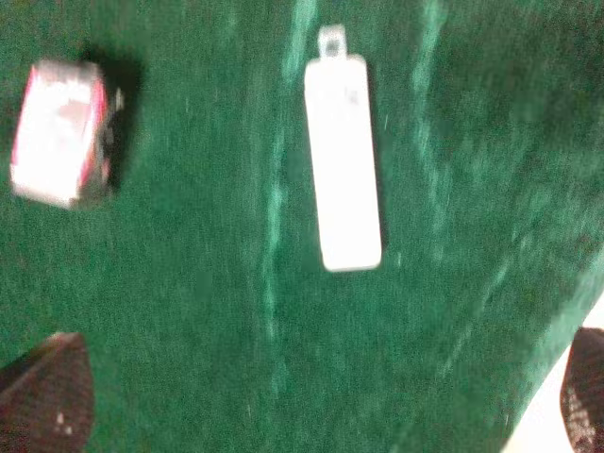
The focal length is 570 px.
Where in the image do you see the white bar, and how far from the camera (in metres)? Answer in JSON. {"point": [344, 162], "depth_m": 0.352}
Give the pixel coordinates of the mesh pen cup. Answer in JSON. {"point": null}
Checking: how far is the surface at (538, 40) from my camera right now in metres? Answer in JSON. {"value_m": 0.341}
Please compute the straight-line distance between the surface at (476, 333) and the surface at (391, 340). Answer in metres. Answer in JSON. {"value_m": 0.054}
